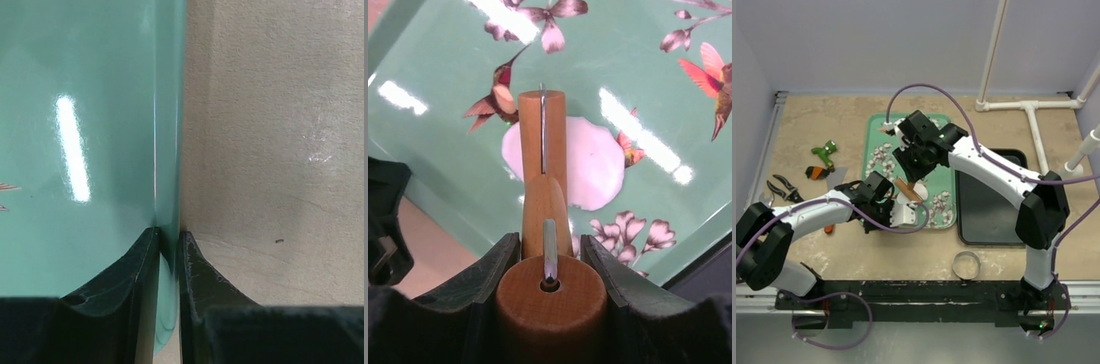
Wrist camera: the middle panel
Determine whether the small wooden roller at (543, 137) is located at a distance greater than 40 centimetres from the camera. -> No.
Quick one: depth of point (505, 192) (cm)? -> ~29.1 centimetres.
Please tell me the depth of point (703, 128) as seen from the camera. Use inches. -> ~10.3 inches.
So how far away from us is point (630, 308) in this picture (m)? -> ~0.069 metres.
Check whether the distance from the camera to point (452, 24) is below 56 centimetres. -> Yes.
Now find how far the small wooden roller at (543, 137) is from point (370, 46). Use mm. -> ~167 millimetres.
